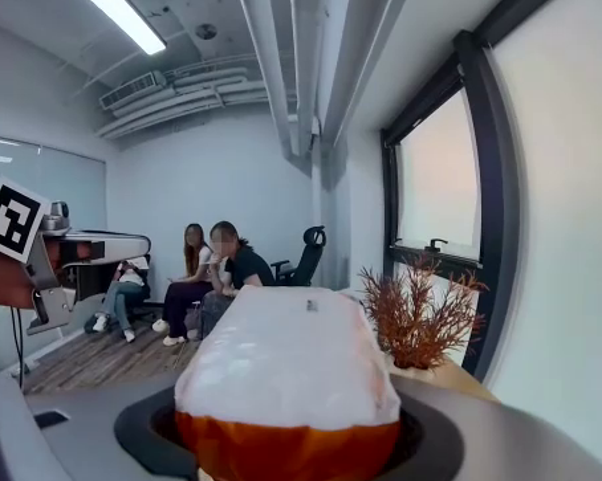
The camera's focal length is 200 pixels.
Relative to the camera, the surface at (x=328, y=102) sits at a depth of 1.45 meters.
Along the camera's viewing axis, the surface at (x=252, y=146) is 2.50 meters out.
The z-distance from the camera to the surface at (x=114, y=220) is 2.39 meters.
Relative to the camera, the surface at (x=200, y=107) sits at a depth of 2.18 meters.
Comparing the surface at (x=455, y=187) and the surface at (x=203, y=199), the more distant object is the surface at (x=203, y=199).
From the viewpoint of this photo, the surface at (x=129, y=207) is 2.41 meters away.
